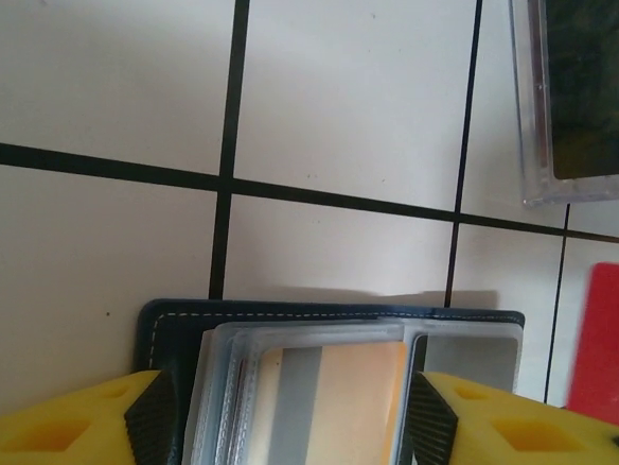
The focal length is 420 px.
(1) Sideways, where's the red credit card compared to the fingertips?
Solution: right: 0.084 m
(2) How much more forward travel do the fingers need to be level with the red credit card?
Solution: roughly 0.015 m
(3) Determine the vertical component, in the gripper camera image, of the red credit card's offset from the gripper's pointing line.
Solution: down: 0.017 m
